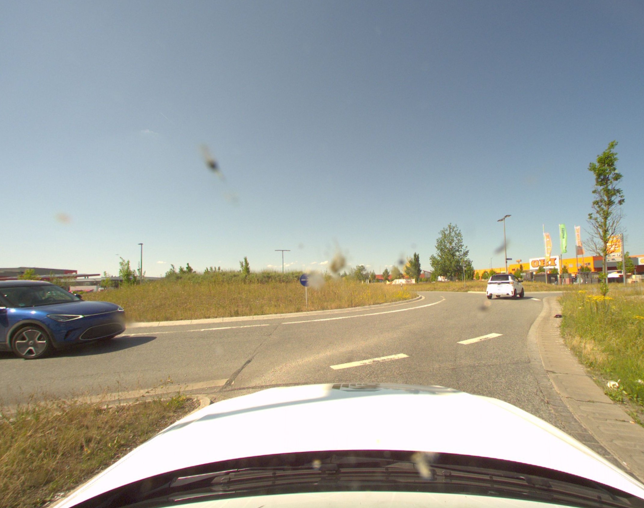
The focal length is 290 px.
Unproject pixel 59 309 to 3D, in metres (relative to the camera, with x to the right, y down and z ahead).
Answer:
(-5.77, 1.24, 7.09)

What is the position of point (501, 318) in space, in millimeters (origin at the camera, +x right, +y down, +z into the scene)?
(5632, 1998, 8517)

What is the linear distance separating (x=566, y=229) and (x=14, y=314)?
2170 inches

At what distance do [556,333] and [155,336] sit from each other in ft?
33.3

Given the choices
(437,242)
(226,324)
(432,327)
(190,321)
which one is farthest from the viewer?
(437,242)

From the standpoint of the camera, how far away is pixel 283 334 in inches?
297

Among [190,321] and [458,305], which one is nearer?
[190,321]

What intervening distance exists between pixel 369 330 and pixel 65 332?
6.80m

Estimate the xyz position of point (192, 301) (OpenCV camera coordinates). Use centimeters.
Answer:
(-594, 224, 1416)

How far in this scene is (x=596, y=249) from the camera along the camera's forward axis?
10.5m

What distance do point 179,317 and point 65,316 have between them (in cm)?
422

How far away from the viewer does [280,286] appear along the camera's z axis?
16.7m

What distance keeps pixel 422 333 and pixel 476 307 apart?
21.2 ft

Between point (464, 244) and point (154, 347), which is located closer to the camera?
point (154, 347)

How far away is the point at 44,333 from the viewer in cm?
651

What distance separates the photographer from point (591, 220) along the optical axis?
35.7 feet

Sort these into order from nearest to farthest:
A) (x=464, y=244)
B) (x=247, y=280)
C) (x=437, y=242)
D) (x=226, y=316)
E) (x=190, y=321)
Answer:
(x=190, y=321) < (x=226, y=316) < (x=247, y=280) < (x=464, y=244) < (x=437, y=242)

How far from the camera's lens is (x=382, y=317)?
9.84 meters

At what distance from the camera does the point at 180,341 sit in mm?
7405

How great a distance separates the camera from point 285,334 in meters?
7.53

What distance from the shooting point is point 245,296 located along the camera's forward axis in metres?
14.6

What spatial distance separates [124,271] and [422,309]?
5206 cm

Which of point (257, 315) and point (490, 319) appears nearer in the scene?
point (490, 319)
